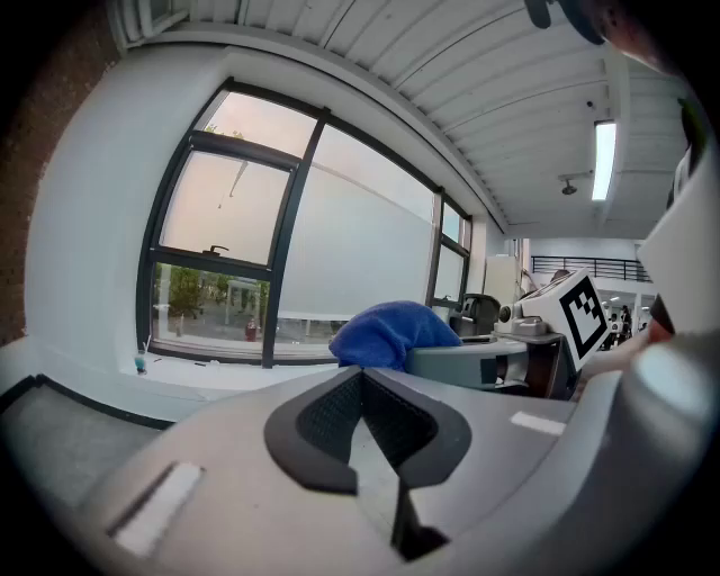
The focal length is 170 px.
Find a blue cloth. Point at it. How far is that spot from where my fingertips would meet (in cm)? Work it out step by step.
Where the fingertips would meet: at (370, 363), depth ≈ 11.0 cm
Blue cloth: at (378, 339), depth ≈ 13.5 cm
Forward = object depth − fingertip depth = 13.5 − 11.0 = 2.5 cm
Right of the fingertips ≈ 0.8 cm
Down from the fingertips ≈ -1.0 cm
Total distance = √(forward² + right² + down²) = √(2.5² + 0.8² + (-1.0)²) = 2.8 cm
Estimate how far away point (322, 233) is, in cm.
130.5
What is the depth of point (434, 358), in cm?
11.7
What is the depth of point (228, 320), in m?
1.041
